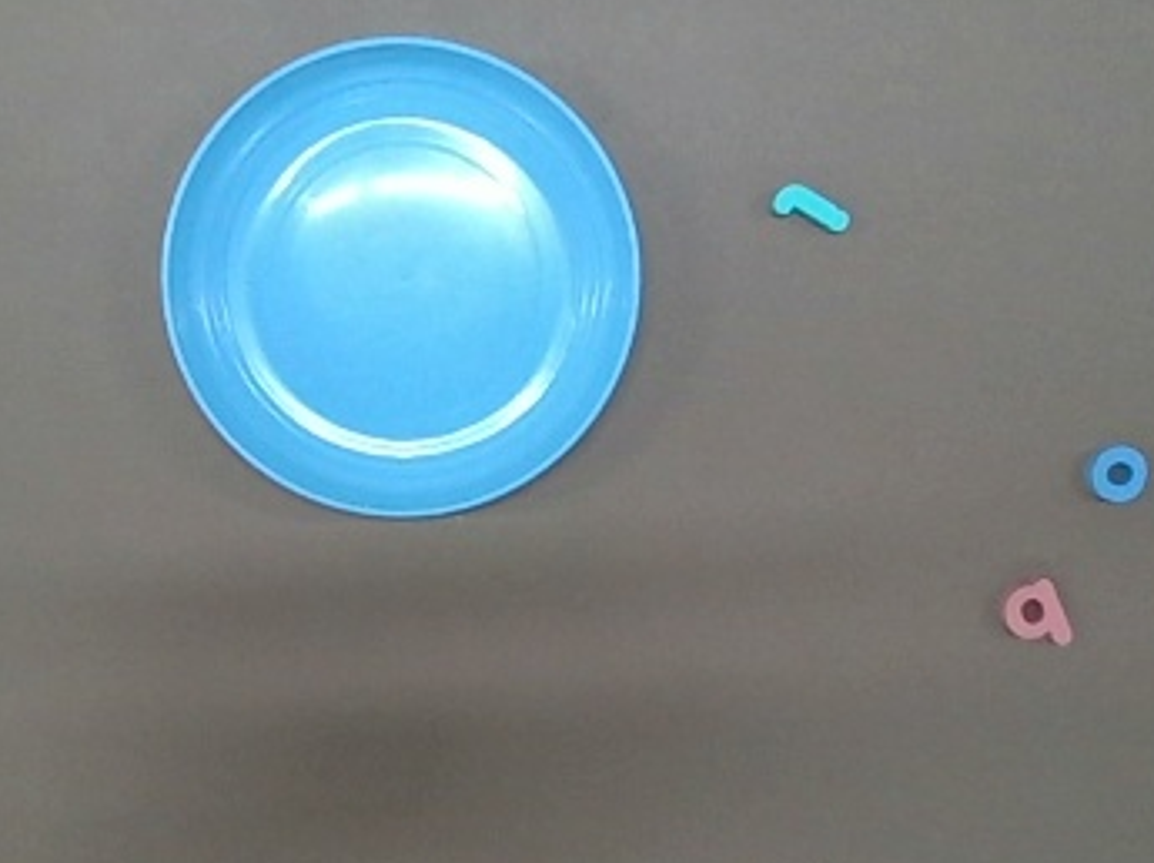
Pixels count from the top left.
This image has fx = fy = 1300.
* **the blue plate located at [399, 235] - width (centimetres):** 19
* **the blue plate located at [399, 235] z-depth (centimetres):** 55
